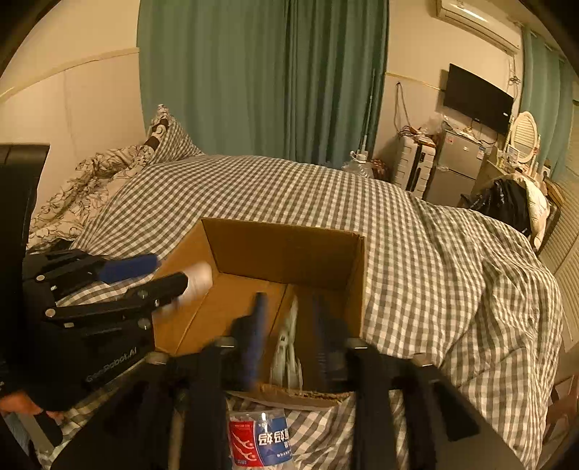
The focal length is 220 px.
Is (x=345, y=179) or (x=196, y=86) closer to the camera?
(x=345, y=179)

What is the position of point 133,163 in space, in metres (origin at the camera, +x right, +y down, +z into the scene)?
(-0.419, -0.212, 0.465)

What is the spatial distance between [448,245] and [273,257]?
1.214ft

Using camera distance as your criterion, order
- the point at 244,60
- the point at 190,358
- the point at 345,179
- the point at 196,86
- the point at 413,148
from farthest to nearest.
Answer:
the point at 413,148 > the point at 244,60 > the point at 196,86 > the point at 345,179 > the point at 190,358

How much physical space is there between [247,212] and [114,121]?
0.662m

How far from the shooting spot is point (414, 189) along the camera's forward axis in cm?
156.3

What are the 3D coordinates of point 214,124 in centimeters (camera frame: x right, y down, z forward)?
(-45.2, -71.5, 115.8)

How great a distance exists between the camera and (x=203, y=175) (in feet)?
1.870

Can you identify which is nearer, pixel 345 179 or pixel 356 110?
pixel 345 179

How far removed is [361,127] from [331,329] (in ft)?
7.313

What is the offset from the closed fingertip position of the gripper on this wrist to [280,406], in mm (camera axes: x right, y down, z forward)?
(-10, 131, 53)

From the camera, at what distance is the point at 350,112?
72.65 inches

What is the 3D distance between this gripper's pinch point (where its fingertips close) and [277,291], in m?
0.205

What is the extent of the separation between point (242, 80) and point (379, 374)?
1674 mm

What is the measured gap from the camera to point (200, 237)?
0.977 ft

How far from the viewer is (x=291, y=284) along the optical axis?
0.338 meters

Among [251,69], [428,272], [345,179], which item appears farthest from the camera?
[251,69]

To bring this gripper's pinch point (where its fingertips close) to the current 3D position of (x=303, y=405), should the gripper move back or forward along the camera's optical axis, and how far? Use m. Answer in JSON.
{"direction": "forward", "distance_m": 0.028}

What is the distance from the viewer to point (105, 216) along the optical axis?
388 mm

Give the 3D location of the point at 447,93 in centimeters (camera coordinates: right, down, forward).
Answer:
(138.2, -129.9, 124.0)

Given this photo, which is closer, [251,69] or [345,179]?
[345,179]

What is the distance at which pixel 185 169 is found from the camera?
0.566 metres

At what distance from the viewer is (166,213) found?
1.447 ft

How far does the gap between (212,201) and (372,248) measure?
36.1 centimetres

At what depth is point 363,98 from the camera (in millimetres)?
1692

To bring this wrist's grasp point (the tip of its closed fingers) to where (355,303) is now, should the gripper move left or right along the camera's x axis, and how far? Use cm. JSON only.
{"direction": "right", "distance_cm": 6.5}

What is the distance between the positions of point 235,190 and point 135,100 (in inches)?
25.06
